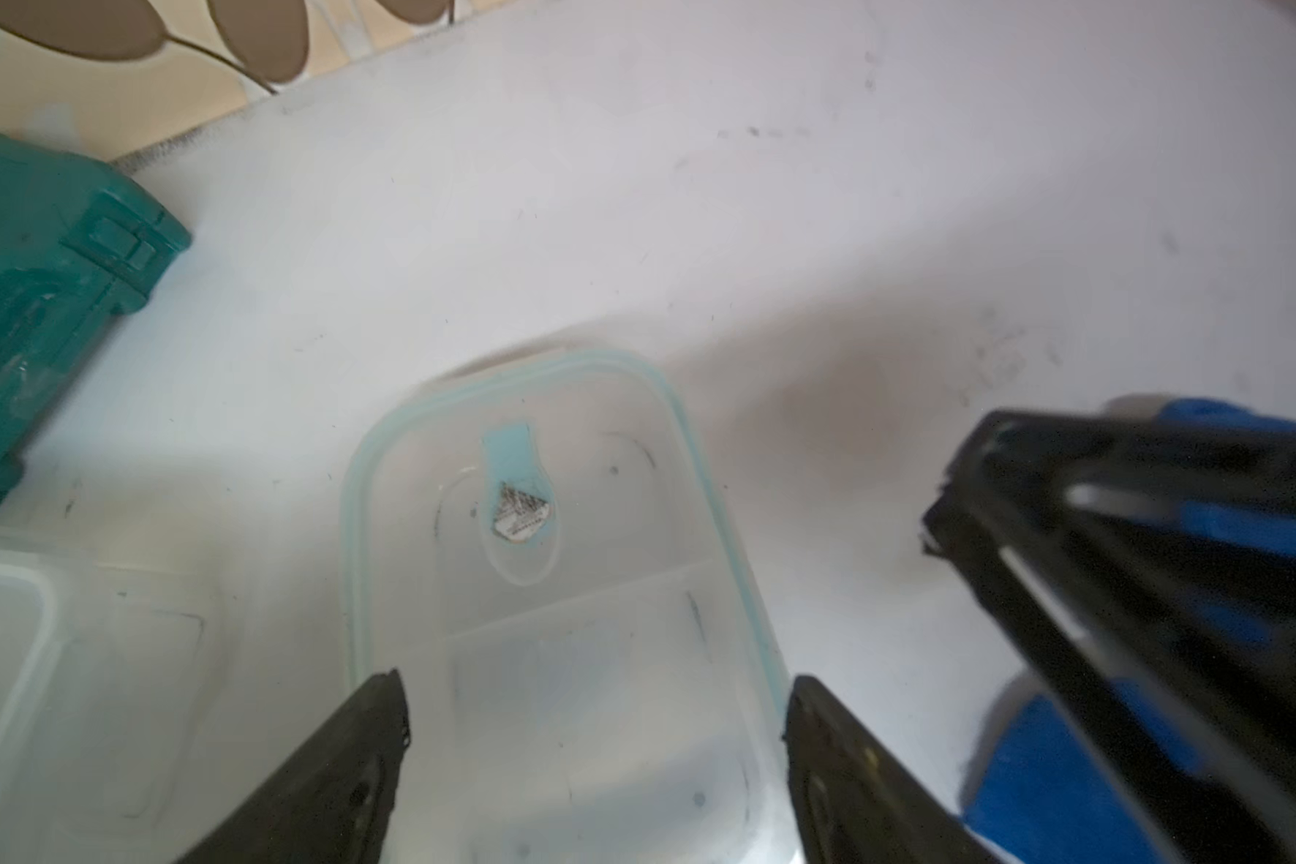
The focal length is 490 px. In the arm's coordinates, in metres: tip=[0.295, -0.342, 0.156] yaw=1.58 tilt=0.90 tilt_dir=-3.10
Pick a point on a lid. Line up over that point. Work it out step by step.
Lid: at (548, 584)
Where the gripper would land: (611, 680)
Error right in the picture ≈ -0.029 m
Error up in the picture ≈ 0.038 m
Picture right, in the arm's axes = (cos(yaw), sin(yaw)) = (cos(1.58), sin(1.58)) = (-0.009, 1.000)
Picture up, in the arm's axes = (-sin(yaw), cos(yaw)) = (-1.000, -0.009)
Move = error right × picture right + error up × picture up = -0.029 × (-0.009, 1.000) + 0.038 × (-1.000, -0.009) = (-0.038, -0.029) m
Goal = tip + move = (0.295, -0.342) + (-0.038, -0.029) = (0.257, -0.371) m
Length of the move = √((-0.038)² + (-0.029)²) = 0.048 m
Lined up to begin with (within 0.02 m)? 0.048 ≥ 0.02, so no
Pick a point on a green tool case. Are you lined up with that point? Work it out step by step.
Green tool case: at (36, 246)
Where the gripper would land: (611, 680)
Error right in the picture ≈ -0.318 m
Error up in the picture ≈ 0.209 m
Picture right, in the arm's axes = (cos(yaw), sin(yaw)) = (cos(1.58), sin(1.58)) = (-0.009, 1.000)
Picture up, in the arm's axes = (-sin(yaw), cos(yaw)) = (-1.000, -0.009)
Move = error right × picture right + error up × picture up = -0.318 × (-0.009, 1.000) + 0.209 × (-1.000, -0.009) = (-0.206, -0.320) m
Goal = tip + move = (0.295, -0.342) + (-0.206, -0.320) = (0.089, -0.662) m
Length of the move = √((-0.206)² + (-0.320)²) = 0.381 m
Lined up (within 0.02 m)? 0.381 ≥ 0.02, so no
